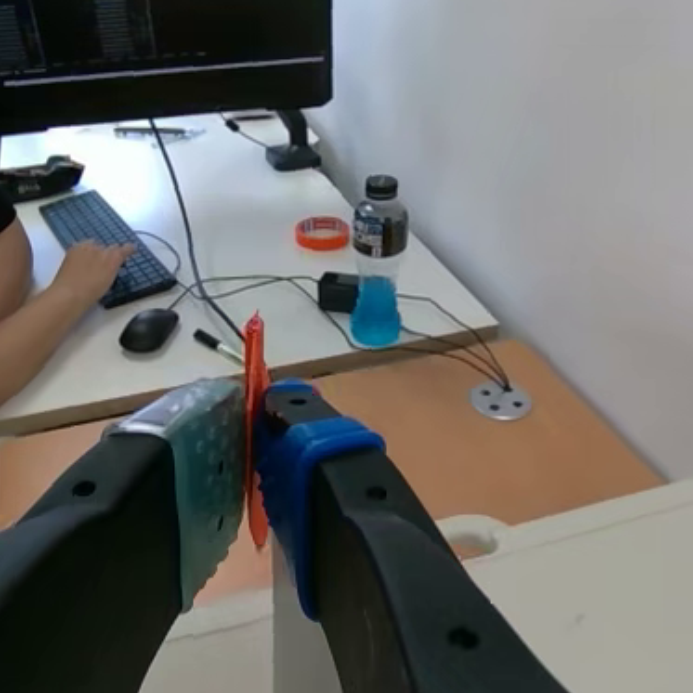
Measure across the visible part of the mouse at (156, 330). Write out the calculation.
Real size ~ 6.7 cm
Endpoints: (125, 330), (175, 330)
Size in pixels = 175 - 125 = 50 px
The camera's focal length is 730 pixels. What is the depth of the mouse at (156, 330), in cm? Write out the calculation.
Distance from the camera = focal length * real size / size in pixels = 730 * 6.7 / 50 = 97.8 cm
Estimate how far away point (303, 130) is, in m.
1.523
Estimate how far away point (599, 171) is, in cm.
81.0
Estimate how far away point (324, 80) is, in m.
1.268
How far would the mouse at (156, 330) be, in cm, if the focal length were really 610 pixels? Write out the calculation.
Distance from the camera = focal length * real size / size in pixels = 610 * 6.7 / 50 = 81.7 cm
